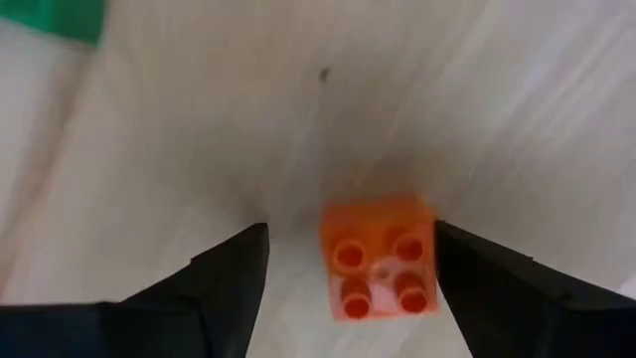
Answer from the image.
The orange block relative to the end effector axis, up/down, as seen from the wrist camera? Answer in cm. 1.3 cm up in the wrist view.
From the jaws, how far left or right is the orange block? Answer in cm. Maybe 0.5 cm to the right.
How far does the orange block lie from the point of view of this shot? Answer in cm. Looks like 8.5 cm.
